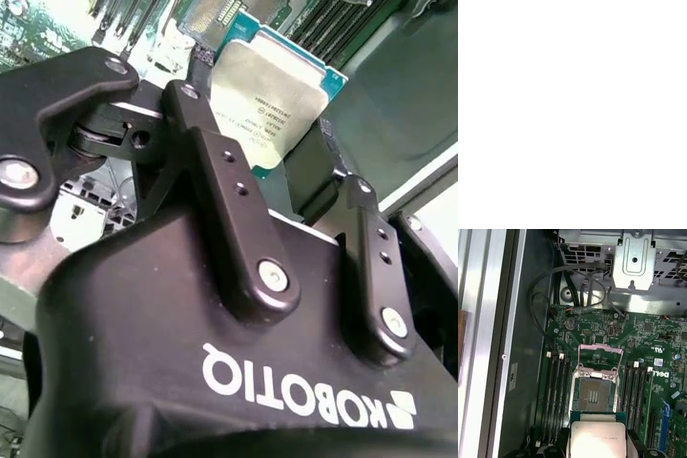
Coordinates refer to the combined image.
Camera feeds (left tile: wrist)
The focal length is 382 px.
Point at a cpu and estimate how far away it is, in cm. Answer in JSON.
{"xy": [278, 87], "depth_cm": 12.6}
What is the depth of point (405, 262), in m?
0.106
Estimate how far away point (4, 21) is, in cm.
25.9
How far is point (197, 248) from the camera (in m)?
0.068
